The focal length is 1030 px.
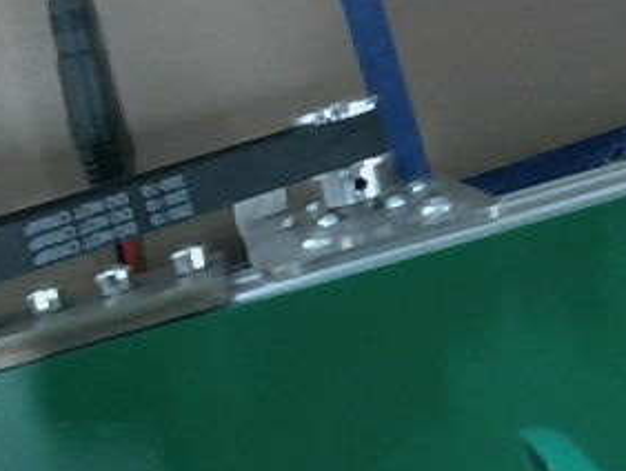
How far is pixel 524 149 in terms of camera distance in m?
0.272

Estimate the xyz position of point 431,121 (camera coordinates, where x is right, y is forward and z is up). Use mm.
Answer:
(31, 267, 29)

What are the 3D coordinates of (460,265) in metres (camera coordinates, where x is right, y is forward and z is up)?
(0.028, 0.198, -0.006)

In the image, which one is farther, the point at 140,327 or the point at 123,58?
the point at 123,58

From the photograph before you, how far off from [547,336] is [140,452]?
8.2 cm

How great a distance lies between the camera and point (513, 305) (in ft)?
0.659

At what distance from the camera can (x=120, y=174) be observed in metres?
0.255

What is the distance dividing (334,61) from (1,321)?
0.357 ft

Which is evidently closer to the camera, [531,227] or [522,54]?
[531,227]

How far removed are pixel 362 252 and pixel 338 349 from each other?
1.9cm

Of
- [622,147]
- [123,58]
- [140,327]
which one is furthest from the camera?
[622,147]

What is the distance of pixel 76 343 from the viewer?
193mm

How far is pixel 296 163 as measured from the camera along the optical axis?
21.8cm

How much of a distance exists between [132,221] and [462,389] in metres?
0.073

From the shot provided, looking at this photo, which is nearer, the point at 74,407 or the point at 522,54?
the point at 74,407

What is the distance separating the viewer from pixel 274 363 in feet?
0.646

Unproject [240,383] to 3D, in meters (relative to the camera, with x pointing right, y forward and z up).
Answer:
(-0.014, 0.197, -0.028)

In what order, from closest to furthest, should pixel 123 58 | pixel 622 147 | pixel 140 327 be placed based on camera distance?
pixel 140 327 < pixel 123 58 < pixel 622 147

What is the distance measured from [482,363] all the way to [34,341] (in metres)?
0.086

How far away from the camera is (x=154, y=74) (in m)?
0.257

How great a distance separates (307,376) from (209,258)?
0.030 m

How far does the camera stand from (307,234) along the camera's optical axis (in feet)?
0.702

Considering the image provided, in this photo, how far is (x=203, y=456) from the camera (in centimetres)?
19.8
